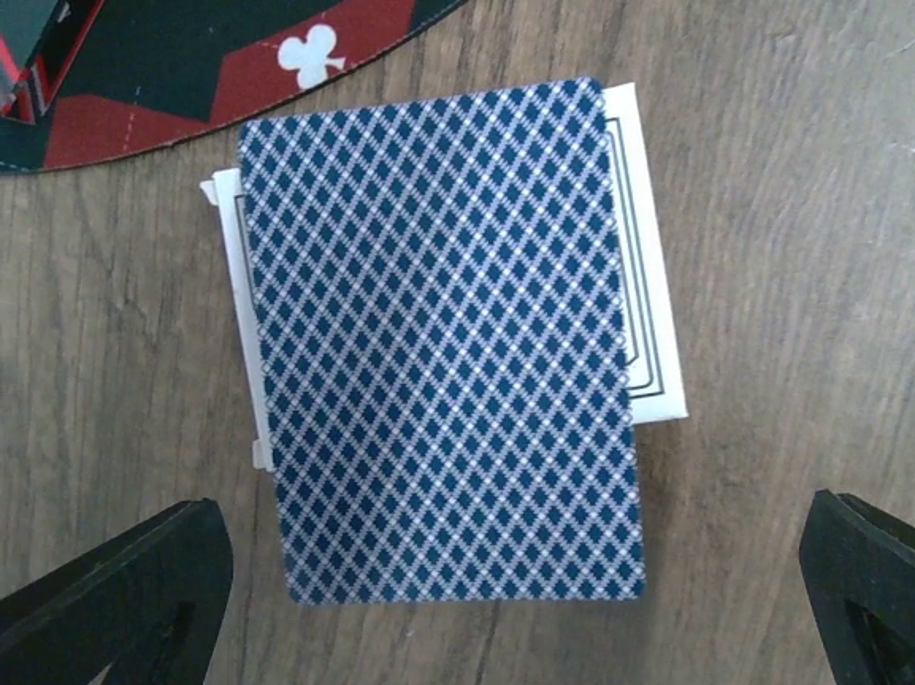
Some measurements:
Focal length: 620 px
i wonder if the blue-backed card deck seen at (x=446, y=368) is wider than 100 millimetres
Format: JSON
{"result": false}
